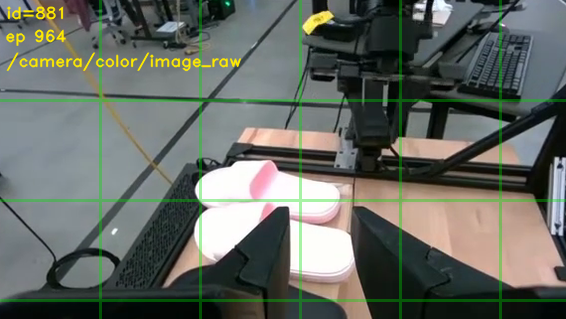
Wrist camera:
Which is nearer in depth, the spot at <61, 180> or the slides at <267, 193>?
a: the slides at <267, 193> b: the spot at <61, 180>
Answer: a
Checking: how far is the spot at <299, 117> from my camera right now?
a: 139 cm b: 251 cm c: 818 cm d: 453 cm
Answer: b
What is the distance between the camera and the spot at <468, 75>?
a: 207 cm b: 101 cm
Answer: b
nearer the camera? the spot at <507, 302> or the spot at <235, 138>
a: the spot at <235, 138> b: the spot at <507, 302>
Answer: b
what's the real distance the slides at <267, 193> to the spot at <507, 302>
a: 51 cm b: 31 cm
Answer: a
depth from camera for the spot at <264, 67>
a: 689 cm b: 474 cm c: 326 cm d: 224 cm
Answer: c
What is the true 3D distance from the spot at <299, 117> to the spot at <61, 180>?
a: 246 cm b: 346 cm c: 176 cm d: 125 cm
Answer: c
